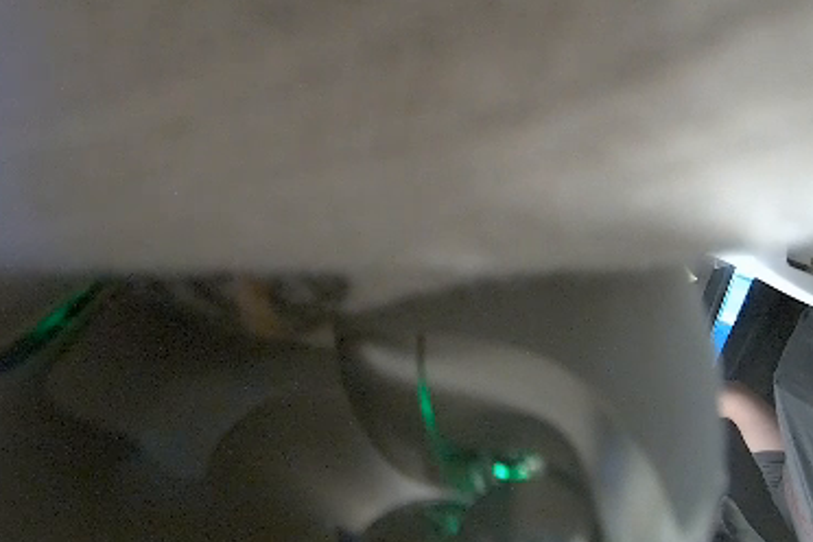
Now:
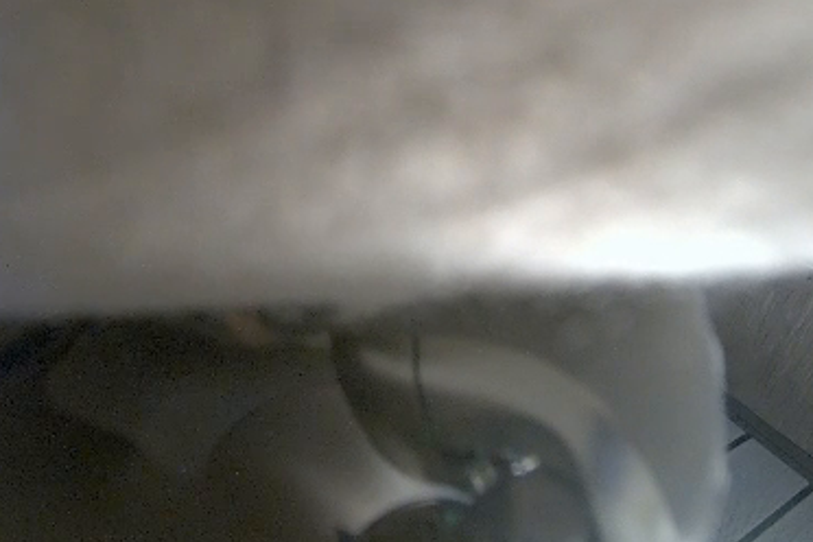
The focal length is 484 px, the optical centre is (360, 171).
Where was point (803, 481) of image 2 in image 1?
out of view
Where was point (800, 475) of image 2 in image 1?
out of view
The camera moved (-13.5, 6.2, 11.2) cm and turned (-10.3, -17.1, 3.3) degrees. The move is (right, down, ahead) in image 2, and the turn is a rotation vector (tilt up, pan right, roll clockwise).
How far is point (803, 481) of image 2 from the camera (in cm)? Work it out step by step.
Match in image 1: out of view, so can't triangulate
Depth by eye ≈ 186.5 cm
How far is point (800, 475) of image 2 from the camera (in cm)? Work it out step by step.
Match in image 1: out of view, so can't triangulate
Depth by eye ≈ 189.2 cm
